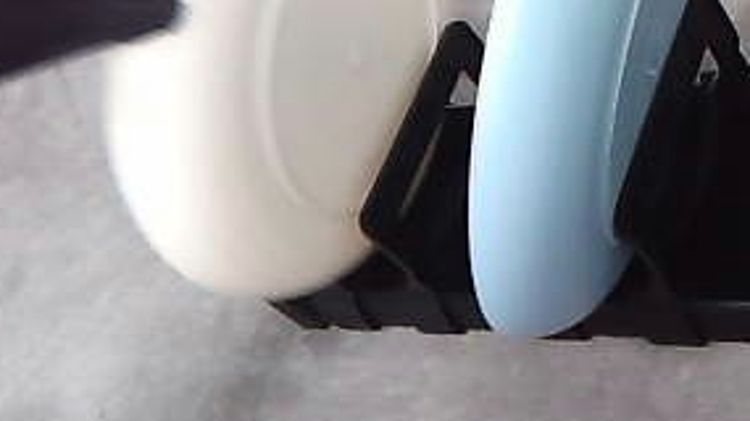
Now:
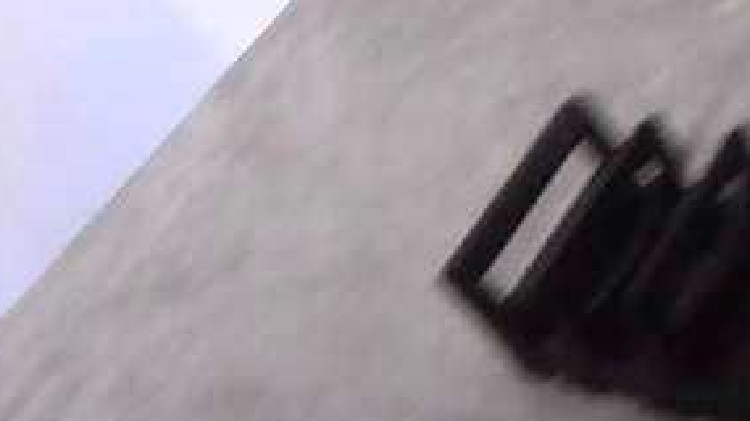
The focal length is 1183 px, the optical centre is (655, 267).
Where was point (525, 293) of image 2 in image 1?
hidden
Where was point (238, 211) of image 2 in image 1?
[12, 231]
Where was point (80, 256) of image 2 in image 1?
out of view
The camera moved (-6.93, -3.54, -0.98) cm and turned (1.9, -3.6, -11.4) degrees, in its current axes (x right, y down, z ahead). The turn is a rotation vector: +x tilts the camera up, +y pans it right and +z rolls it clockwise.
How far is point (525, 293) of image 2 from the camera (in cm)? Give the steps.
In image 1: hidden, so can't triangulate
Estimated depth ≈ 53.9 cm
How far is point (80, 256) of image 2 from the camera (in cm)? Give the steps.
In image 1: out of view, so can't triangulate
Estimated depth ≈ 82.2 cm
